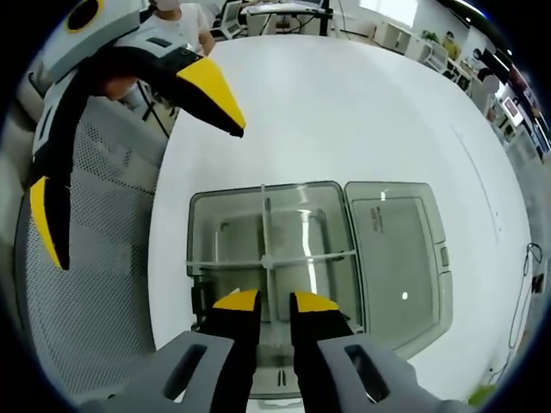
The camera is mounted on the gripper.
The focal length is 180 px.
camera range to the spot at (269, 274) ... 6.0 inches
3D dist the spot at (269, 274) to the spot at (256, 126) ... 7.1 inches
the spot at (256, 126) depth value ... 8.6 inches
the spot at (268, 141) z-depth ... 8.2 inches
